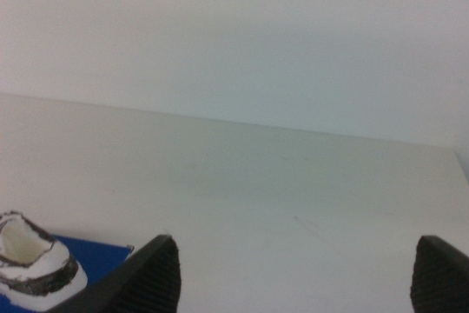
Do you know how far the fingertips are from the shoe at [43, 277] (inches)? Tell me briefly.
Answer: Measured at the fingertips, my distance to the shoe at [43, 277] is 11.8 inches.
